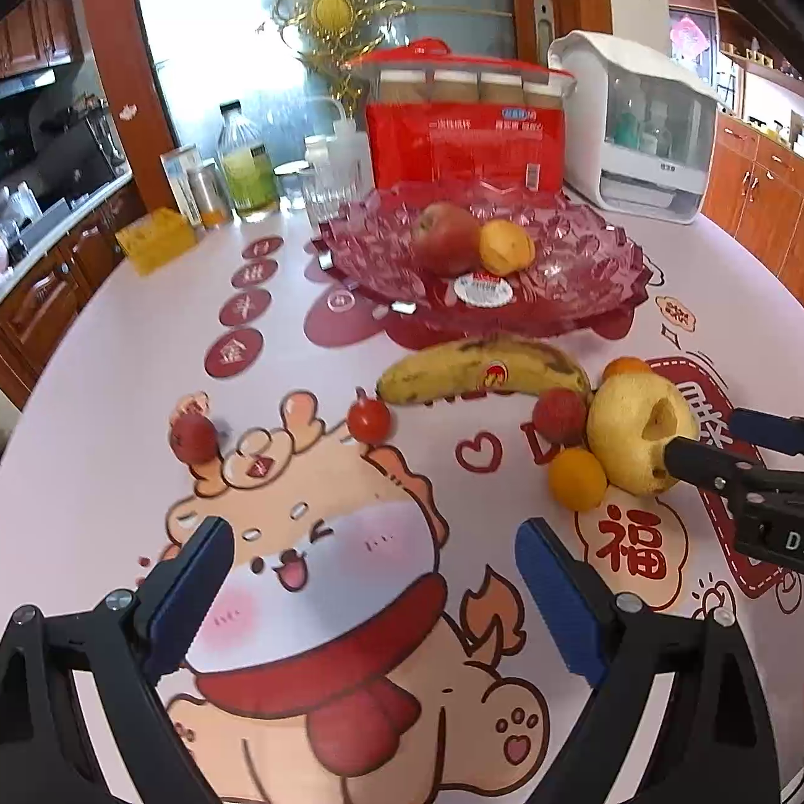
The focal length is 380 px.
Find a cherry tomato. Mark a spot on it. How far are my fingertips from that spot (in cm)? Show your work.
Where the fingertips would meet: pixel (369, 518), depth ≈ 13.1 cm
Cherry tomato: pixel (370, 420), depth ≈ 22.3 cm
Ahead = object depth - fingertip depth = 22.3 - 13.1 = 9.2 cm
Right of the fingertips ≈ 0.1 cm
Down from the fingertips ≈ -3.4 cm
Straight-line distance = √(ahead² + right² + down²) = √(9.2² + 0.1² + (-3.4)²) = 9.8 cm
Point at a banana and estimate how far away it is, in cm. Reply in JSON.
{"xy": [504, 361], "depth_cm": 22.7}
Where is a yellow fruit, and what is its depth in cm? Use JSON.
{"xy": [576, 478], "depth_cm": 17.7}
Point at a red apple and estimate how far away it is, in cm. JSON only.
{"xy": [446, 230], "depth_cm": 29.2}
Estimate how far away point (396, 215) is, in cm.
34.6
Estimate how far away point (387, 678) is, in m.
0.153
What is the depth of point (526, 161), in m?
0.394
